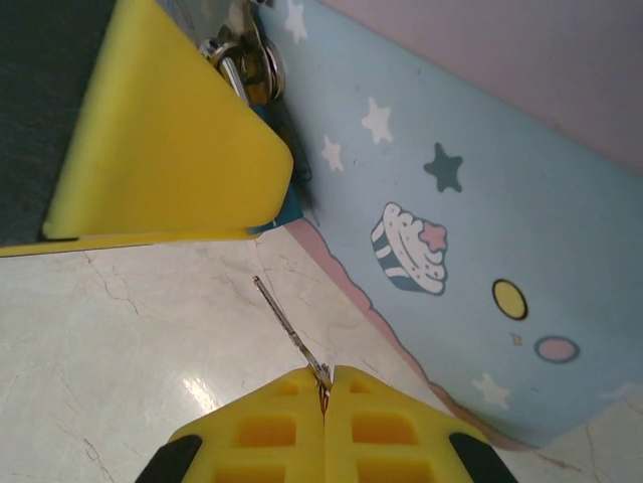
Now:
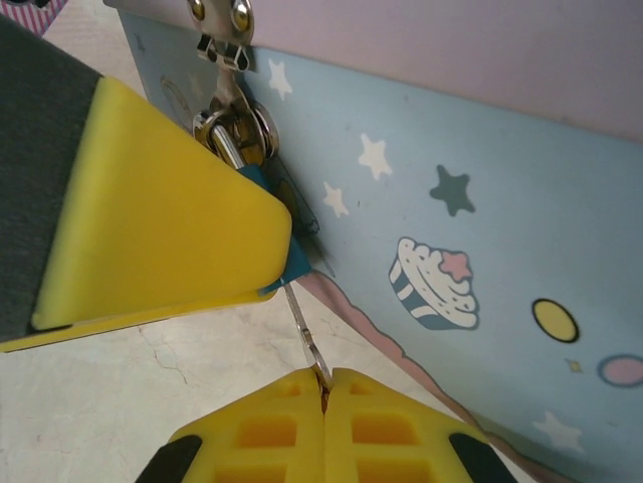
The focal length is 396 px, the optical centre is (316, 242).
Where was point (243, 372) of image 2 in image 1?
[198, 304]
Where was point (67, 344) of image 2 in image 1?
[7, 273]
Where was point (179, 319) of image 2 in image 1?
[133, 251]
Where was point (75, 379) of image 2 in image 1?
[15, 309]
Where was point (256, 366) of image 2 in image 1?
[211, 299]
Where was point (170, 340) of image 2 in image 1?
[122, 271]
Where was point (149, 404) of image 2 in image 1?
[96, 333]
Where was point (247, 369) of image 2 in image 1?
[202, 301]
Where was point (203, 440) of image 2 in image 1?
on the gripper
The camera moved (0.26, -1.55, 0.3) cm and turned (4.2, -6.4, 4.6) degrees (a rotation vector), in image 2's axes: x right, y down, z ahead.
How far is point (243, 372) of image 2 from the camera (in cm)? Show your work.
Same point in image 1: (198, 304)
Lens distortion: small
With the camera's turn undone = (198, 304) rotated by (-4.2, 6.4, -4.6) degrees = (250, 340)
Disparity in y = 340 - 372 = -32 px
Pixels from centre = 340 - 242 = 98 px
Depth = (focal length * move down - pixels from centre * move ahead) / disparity = (396 * (-1.55) - 98 * 0.3) / (-32) = (-613.8 - 29.4) / (-32) = -643.2 / (-32) = 20.1 cm
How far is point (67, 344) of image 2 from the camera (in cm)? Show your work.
Same point in image 1: (7, 273)
Lens distortion: small
With the camera's turn undone = (7, 273) rotated by (-4.2, 6.4, -4.6) degrees = (74, 320)
Disparity in y = 320 - 344 = -24 px
Pixels from centre = 320 - 242 = 78 px
Depth = (focal length * move down - pixels from centre * move ahead) / disparity = (396 * (-1.55) - 78 * 0.3) / (-24) = (-613.8 - 23.4) / (-24) = -637.2 / (-24) = 26.6 cm
